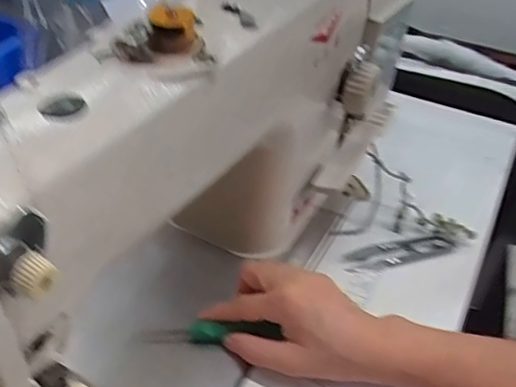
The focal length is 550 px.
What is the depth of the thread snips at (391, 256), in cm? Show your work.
Endpoints: (343, 268), (452, 241)
True size ≈ 9.9 cm
Size in the image = √((452 - 343)² + (268 - 241)²) = 112 px
Depth = focal length · true size / size in the image = 550 · 9.9 / 112 = 48.6 cm
